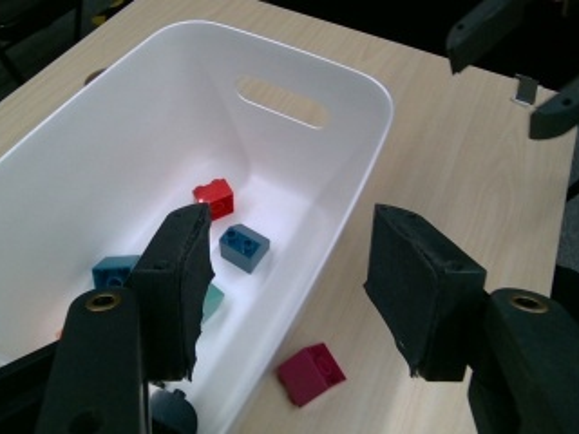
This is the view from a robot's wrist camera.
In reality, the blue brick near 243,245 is 3.5 cm wide.
